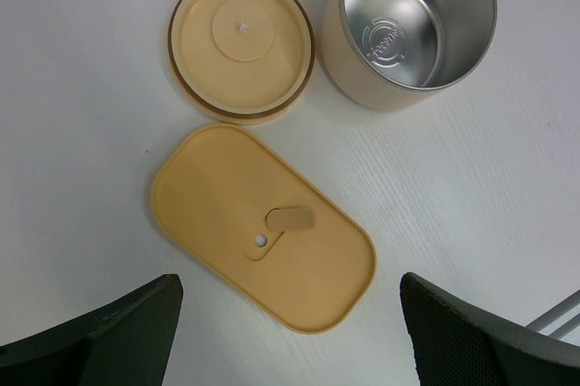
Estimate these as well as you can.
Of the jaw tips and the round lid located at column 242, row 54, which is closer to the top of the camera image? the round lid located at column 242, row 54
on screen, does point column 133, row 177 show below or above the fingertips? above
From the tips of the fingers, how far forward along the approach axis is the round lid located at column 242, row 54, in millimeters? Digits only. 211
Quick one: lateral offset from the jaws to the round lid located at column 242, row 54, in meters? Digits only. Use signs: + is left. 0.036
